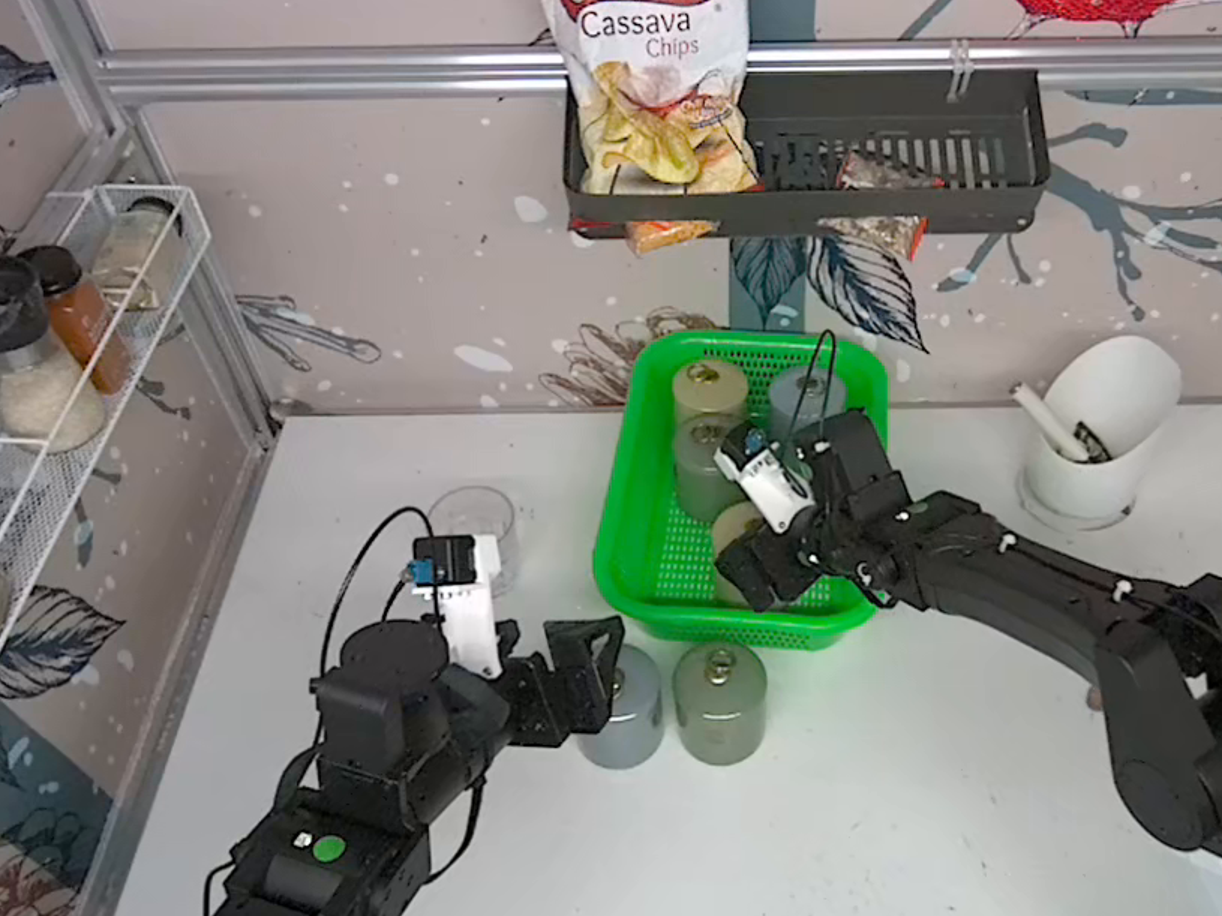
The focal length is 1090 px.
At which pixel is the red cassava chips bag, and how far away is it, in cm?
(654, 2), 83.1 cm
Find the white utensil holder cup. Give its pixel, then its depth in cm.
(1116, 395), 106.9 cm
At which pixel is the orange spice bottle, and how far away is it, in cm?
(80, 321), 76.4 cm
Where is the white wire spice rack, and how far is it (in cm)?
(12, 399), 74.6 cm
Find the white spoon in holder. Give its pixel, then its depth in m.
(1021, 392), 1.038 m
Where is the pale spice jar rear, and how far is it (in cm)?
(132, 254), 86.4 cm
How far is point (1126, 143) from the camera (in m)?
1.056
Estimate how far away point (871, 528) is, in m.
0.781
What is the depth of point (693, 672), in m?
0.913
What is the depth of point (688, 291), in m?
1.175
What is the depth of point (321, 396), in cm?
125.4
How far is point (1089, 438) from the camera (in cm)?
113.4
